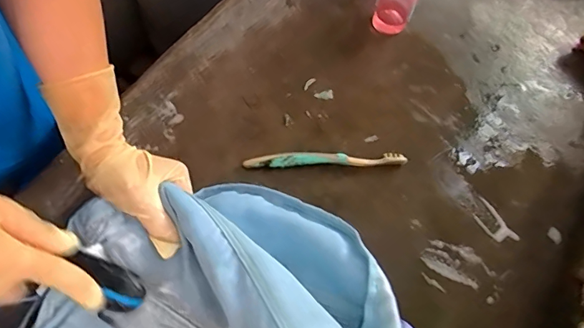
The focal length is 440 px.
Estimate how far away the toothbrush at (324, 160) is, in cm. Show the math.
Opposite edges: (243, 161), (406, 157)
Actual size across the view ≈ 18.9 cm
Size in the image = √((406 - 243)² + (161 - 157)²) = 163 px
Distance = focal length × actual size / size in the image = 440 × 18.9 / 163 = 51.0 cm
